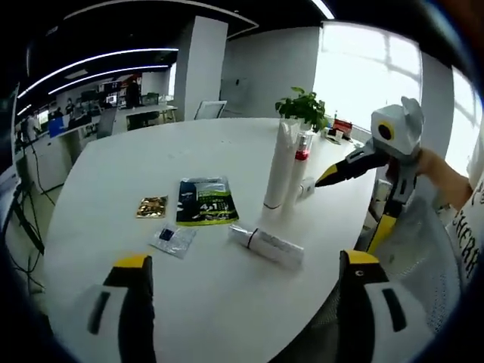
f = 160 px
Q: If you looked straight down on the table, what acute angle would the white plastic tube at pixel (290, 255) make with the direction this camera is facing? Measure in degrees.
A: 64
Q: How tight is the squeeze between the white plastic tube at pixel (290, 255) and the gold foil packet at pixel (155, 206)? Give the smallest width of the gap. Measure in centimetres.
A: 13
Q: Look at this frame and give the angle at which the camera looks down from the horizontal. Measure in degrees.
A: 31
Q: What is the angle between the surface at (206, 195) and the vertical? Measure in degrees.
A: 88
